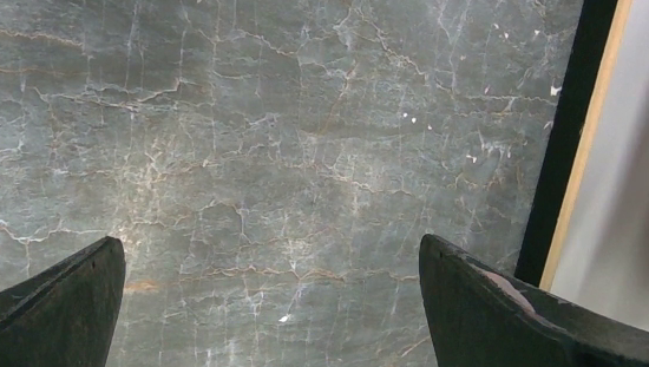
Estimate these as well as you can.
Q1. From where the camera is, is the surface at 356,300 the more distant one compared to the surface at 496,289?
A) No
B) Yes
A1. B

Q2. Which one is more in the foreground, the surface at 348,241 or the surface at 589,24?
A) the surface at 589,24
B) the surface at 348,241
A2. B

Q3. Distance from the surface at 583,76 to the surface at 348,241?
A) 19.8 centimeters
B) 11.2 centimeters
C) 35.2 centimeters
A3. A

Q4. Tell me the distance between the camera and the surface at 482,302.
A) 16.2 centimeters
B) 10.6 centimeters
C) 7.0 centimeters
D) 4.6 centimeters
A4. B

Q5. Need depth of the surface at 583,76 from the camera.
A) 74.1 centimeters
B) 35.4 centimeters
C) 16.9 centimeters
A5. B

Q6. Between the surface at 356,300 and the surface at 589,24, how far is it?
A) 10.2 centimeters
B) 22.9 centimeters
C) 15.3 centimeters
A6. B

